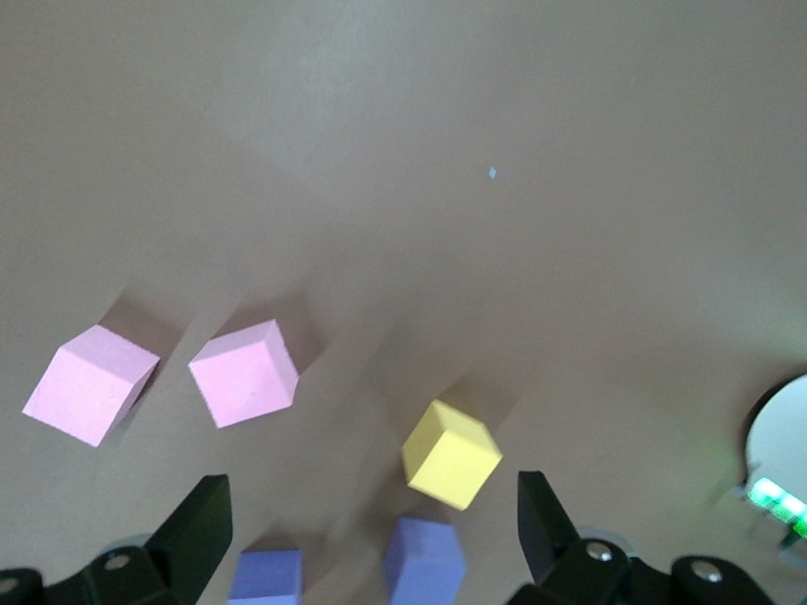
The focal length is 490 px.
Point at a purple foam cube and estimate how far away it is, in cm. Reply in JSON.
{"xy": [267, 574], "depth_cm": 46.5}
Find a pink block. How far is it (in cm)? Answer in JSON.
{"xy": [245, 372], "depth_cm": 38.6}
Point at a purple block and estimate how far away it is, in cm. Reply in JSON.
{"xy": [424, 561], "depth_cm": 44.8}
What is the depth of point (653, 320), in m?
0.48
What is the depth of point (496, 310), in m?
0.46
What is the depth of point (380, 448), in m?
0.48
